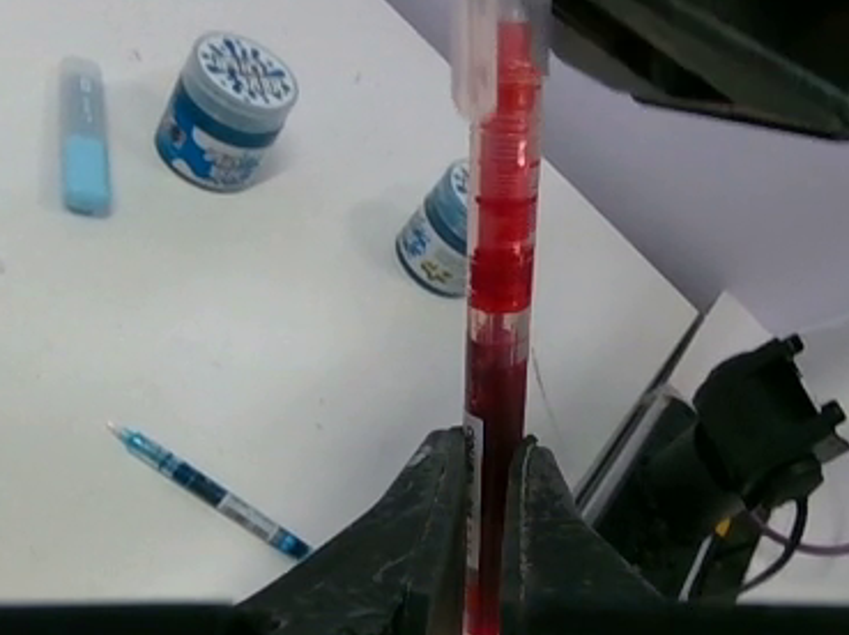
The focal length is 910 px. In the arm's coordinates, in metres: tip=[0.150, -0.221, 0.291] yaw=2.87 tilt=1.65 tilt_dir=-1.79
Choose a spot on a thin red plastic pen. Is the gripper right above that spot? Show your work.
Thin red plastic pen: at (500, 240)
Spot straight below the gripper: (490, 461)
Gap right in the image: about -0.021 m
Gap up in the image: about 0.005 m
Image right, in the arm's axes = (cos(yaw), sin(yaw)) = (cos(2.87), sin(2.87)) = (-0.963, 0.268)
Image up, in the arm's axes = (-sin(yaw), cos(yaw)) = (-0.268, -0.963)
Move = gap right * image right + gap up * image up = -0.021 * (-0.963, 0.268) + 0.005 * (-0.268, -0.963) = (0.019, -0.010) m
Target = tip + move = (0.150, -0.221) + (0.019, -0.010) = (0.169, -0.231) m
Distance to move = sqrt(0.019^2 + (-0.010)^2) = 0.021 m
Lined up (within 0.02 m)? 0.021 >= 0.02, so no
